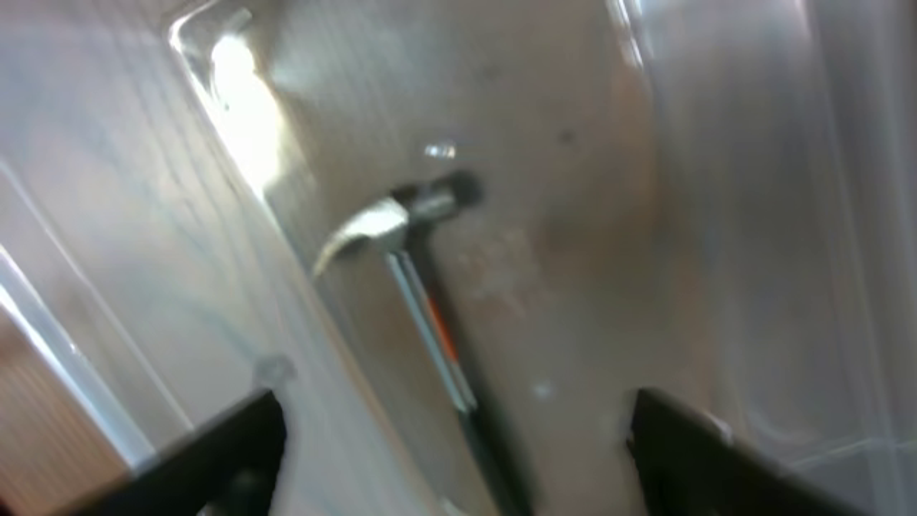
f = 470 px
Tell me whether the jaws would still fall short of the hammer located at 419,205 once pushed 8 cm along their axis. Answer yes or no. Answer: yes
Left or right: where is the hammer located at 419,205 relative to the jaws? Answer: left
